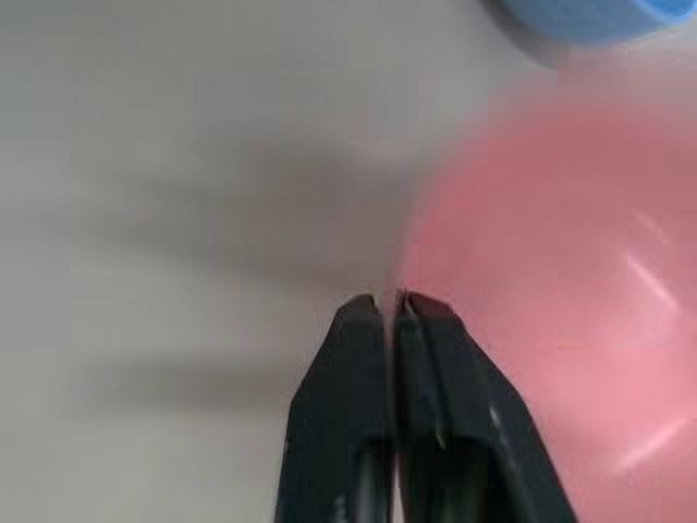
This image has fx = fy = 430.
Looking through the camera, the surface at <293, 160> is about one hundred forty-four millimetres away.
The distance from the camera to the surface at <320, 162> is one hundred forty-nine millimetres.
In camera coordinates, the surface at <600, 469> has a depth of one hundred thirty-six millimetres.
Between the surface at <600, 238> and the surface at <417, 312>, the nearer to the camera turns out to be the surface at <417, 312>.
Of the surface at <403, 478> and the surface at <583, 318>, the one in front from the camera's view is the surface at <403, 478>.
Between the surface at <417, 312> and the surface at <403, 478>, the distance is twenty-eight millimetres.
